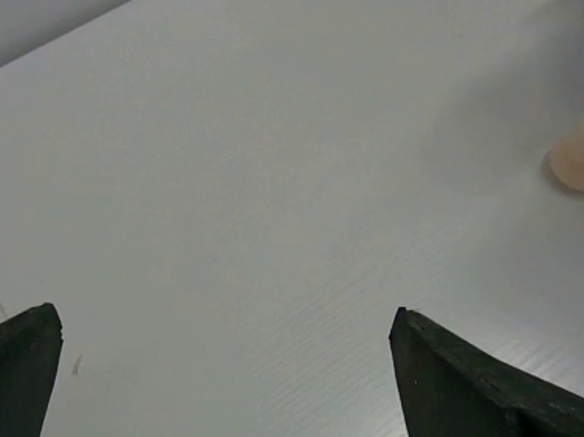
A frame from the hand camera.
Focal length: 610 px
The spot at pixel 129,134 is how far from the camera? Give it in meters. 0.397
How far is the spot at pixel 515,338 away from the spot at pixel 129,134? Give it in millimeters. 265
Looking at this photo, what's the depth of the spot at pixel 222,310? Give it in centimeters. 33.6
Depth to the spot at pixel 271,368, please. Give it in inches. 12.6
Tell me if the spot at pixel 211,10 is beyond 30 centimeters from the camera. yes
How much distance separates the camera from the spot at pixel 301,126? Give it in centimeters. 40.2
